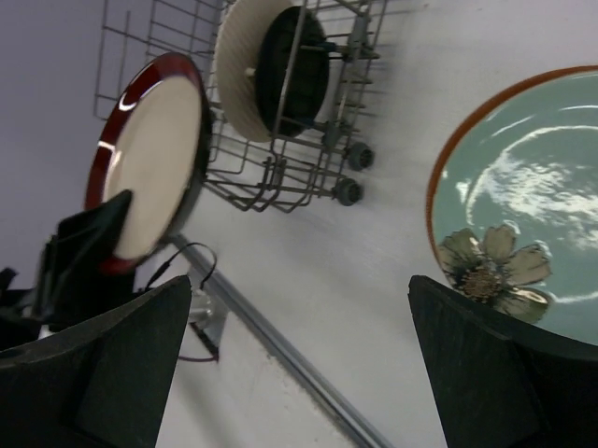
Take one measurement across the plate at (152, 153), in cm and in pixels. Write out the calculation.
Physical span: about 19.5 cm
Opposite edges: (120, 273), (180, 54)
Span in pixels = sqrt((180 - 120)^2 + (273 - 54)^2) = 227 px
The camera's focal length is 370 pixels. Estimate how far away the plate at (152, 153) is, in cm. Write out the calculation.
Depth = focal length * physical span / span in pixels = 370 * 19.5 / 227 = 31.8 cm
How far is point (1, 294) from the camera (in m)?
0.357
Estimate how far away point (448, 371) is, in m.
0.111
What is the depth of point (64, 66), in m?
0.727
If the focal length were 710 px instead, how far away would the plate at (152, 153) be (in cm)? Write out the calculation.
Depth = focal length * physical span / span in pixels = 710 * 19.5 / 227 = 61.0 cm
